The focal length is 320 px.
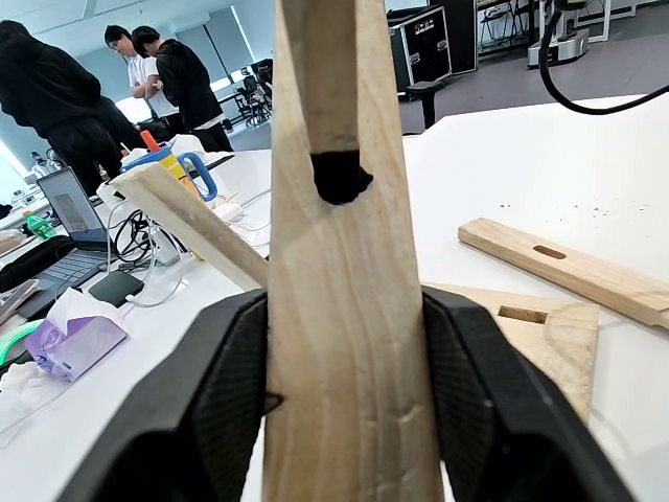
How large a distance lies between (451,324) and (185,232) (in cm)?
17.2

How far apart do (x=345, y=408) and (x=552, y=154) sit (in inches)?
22.49

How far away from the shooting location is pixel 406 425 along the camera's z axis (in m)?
0.07

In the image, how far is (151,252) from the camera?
753 millimetres

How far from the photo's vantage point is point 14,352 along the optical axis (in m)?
0.58

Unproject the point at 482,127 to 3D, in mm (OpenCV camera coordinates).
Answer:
(299, -311, 673)

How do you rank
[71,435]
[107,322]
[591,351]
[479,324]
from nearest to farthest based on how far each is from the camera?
[479,324] < [591,351] < [71,435] < [107,322]

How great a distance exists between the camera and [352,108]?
67 millimetres

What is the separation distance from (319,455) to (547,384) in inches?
1.93

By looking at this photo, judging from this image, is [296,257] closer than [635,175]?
Yes

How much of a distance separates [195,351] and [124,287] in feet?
2.35

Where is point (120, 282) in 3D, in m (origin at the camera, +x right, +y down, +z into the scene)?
(-0.468, 0.020, 0.673)

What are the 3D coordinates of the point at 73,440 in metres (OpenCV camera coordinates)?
(-0.311, 0.194, 0.364)

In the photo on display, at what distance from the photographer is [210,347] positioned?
62mm

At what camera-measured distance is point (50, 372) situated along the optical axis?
1.582ft

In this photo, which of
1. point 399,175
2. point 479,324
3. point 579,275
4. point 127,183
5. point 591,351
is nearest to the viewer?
point 479,324

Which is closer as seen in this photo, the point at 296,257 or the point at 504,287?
the point at 296,257

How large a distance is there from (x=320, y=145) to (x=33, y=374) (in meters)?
0.65

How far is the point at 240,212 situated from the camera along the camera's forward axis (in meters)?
0.78

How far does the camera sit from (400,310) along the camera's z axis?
3.14 inches

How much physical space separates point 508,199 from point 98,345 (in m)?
0.64

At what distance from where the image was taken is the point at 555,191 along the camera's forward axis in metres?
0.42

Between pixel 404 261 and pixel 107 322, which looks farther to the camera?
pixel 107 322
